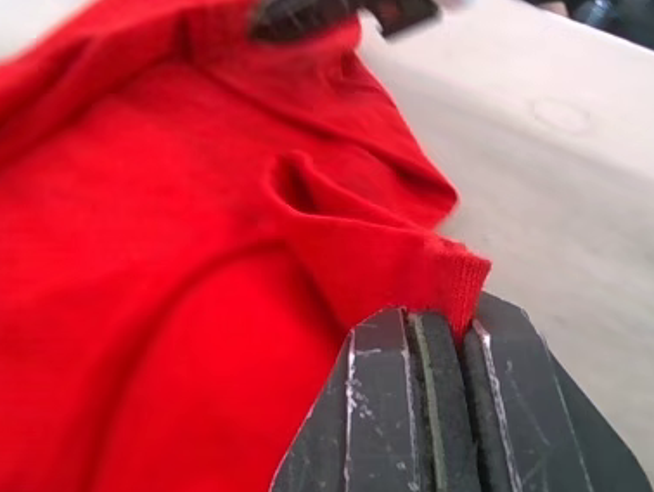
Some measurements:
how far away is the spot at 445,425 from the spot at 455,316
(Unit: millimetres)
19 mm.
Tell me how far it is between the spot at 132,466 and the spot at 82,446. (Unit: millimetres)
13 mm.
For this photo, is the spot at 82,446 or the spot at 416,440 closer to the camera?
The spot at 416,440.
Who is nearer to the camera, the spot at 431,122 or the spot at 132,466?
The spot at 132,466.
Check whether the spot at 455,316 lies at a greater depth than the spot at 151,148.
No.
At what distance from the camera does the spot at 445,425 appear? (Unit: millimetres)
65 mm.
